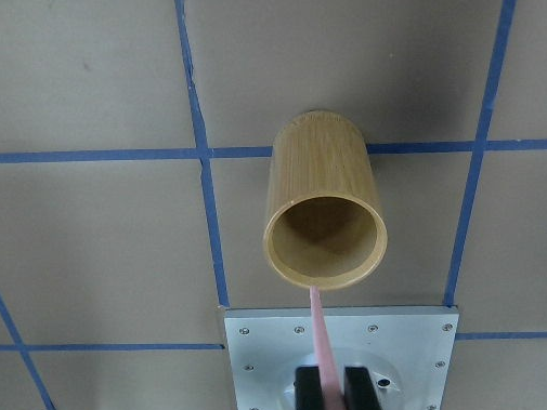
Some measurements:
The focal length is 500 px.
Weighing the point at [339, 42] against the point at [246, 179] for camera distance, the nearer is the point at [339, 42].
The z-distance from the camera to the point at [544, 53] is 15 inches.
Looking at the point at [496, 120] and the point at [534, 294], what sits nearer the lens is the point at [496, 120].
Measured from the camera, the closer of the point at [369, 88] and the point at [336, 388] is the point at [336, 388].
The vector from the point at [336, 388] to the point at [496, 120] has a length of 13 inches.
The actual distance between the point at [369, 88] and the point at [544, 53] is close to 5 inches.
